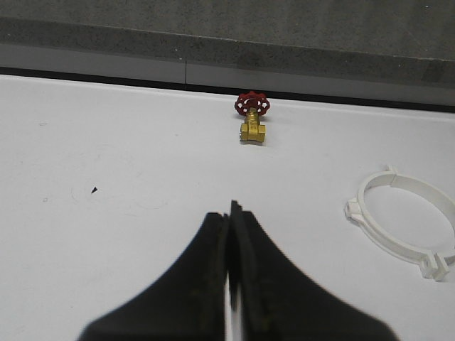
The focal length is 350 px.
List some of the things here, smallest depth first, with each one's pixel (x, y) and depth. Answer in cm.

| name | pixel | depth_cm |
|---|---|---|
| white plastic ring | [434, 266] | 35.0 |
| brass valve | [252, 105] | 51.4 |

